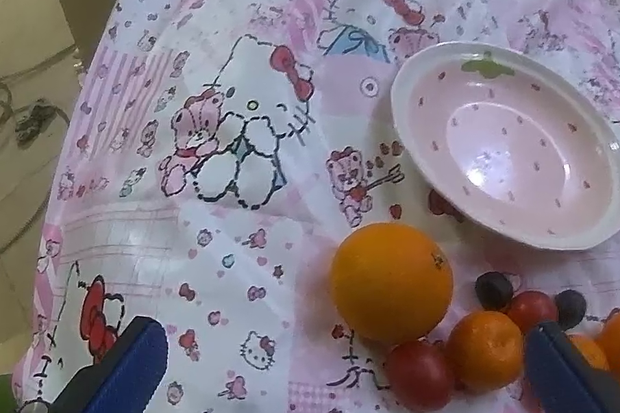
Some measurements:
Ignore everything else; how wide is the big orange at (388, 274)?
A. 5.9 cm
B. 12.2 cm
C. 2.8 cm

A.

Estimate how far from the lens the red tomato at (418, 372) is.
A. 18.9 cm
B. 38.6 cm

A.

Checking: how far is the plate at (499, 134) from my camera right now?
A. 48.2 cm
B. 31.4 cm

B.

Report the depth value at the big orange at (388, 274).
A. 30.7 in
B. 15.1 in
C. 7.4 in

C.

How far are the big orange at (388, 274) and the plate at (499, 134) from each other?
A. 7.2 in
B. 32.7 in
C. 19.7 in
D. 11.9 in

A.

